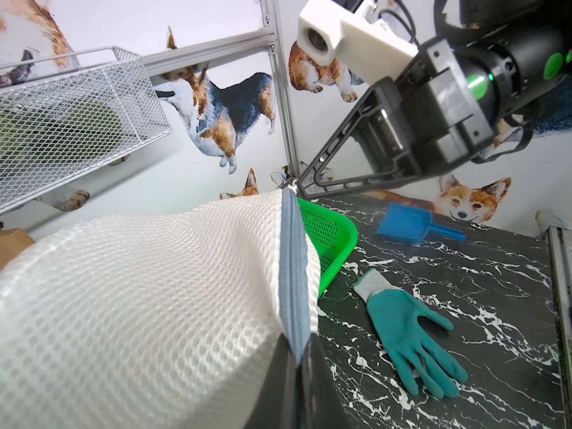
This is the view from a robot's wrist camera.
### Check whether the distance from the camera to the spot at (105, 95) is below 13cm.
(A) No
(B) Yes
A

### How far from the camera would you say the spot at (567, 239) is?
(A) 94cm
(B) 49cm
B

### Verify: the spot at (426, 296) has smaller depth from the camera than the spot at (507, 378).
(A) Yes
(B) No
B

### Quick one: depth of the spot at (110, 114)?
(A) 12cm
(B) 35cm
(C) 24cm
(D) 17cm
B

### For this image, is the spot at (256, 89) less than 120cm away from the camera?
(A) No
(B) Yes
B

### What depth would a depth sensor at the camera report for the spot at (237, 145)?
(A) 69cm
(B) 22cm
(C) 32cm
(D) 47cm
A

